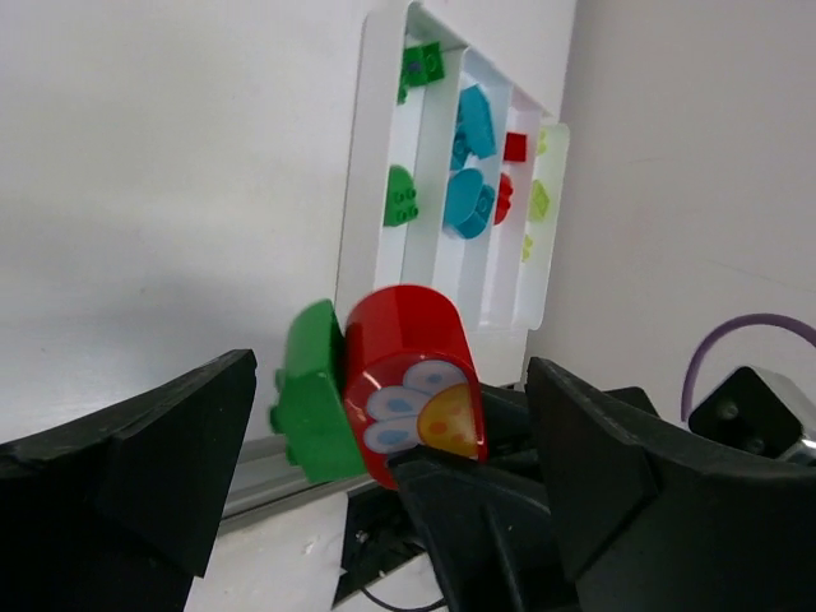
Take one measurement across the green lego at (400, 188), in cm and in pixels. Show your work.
Physical size ≈ 4.9 cm
Opposite edges: (400, 166), (400, 223)
Size in the image = 223 - 166 = 57 px
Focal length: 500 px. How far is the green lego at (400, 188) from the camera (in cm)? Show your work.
Distance = focal length · physical size / size in the image = 500 · 4.9 / 57 = 43.0 cm
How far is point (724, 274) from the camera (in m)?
0.610
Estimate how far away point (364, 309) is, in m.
0.157
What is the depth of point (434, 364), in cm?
13.7
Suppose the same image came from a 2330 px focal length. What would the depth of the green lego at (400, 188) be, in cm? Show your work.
Distance = focal length · physical size / size in the image = 2330 · 4.9 / 57 = 200.3 cm
